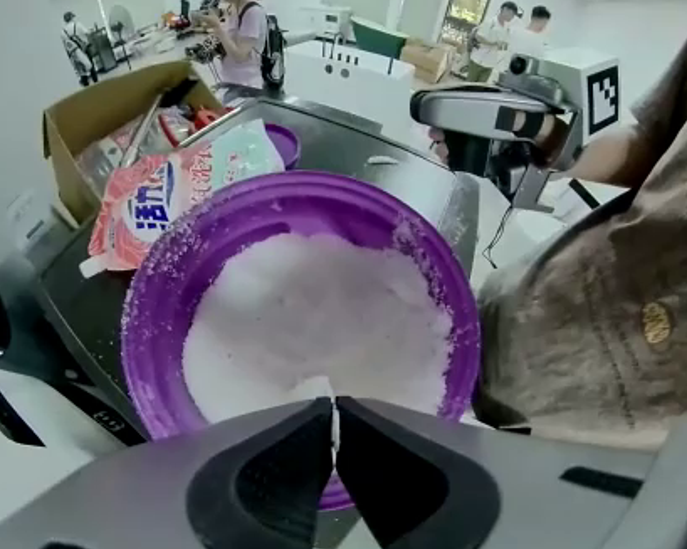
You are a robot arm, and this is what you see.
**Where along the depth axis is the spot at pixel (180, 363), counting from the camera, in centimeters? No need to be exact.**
About 12 centimeters.

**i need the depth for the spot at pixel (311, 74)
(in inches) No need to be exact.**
88 inches.

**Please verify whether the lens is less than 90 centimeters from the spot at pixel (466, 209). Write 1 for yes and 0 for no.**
1

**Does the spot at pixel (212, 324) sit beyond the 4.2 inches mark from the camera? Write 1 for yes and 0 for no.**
1

